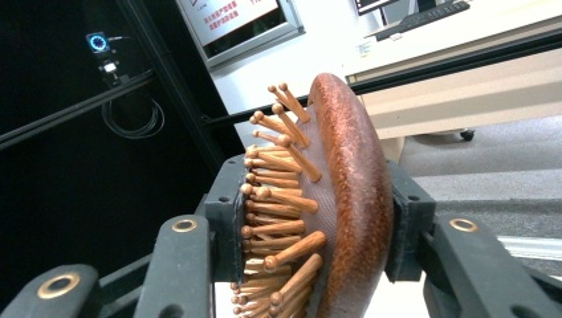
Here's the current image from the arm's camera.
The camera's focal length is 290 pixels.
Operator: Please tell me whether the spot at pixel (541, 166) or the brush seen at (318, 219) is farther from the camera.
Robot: The more distant is the spot at pixel (541, 166).
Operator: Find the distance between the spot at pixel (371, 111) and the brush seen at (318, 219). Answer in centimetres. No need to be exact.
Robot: roughly 135 centimeters
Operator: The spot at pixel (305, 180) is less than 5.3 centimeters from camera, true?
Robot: No.
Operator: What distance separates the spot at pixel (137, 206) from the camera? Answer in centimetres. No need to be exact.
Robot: Approximately 136 centimeters.
